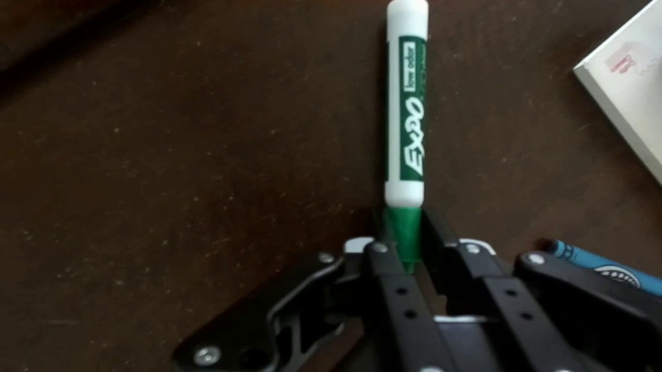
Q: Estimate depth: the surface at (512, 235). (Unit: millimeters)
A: The surface at (512, 235) sits about 188 mm away.
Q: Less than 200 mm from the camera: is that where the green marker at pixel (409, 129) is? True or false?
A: True.
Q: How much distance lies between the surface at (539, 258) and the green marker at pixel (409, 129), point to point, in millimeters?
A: Approximately 72 mm.
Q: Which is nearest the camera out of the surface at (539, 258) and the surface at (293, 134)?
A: The surface at (539, 258) is closer.
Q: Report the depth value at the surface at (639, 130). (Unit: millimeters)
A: That's 192 mm.
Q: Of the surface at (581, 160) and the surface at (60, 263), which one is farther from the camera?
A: The surface at (581, 160).
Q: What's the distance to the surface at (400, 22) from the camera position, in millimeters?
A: 167 mm, roughly.
